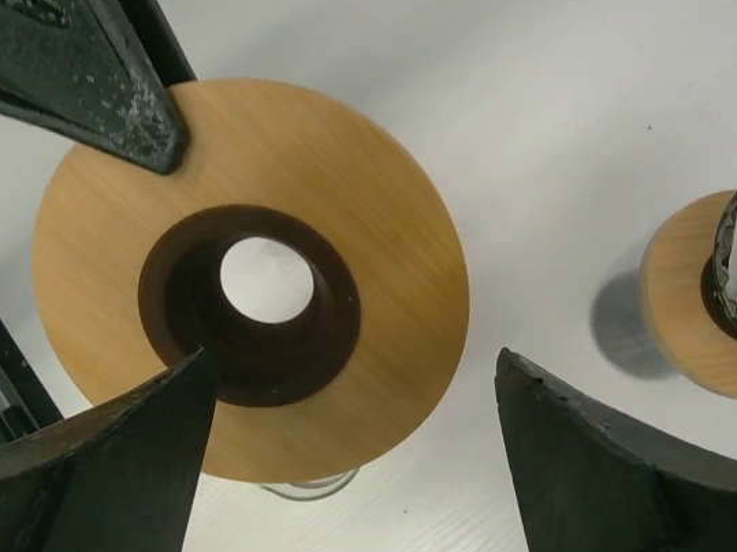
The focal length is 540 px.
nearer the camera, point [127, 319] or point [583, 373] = Point [127, 319].
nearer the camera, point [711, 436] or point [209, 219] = Point [209, 219].
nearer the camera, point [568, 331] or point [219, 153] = Point [219, 153].
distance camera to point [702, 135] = 18.2 in.
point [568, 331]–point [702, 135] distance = 8.4 in.
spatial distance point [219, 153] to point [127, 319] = 2.1 in.
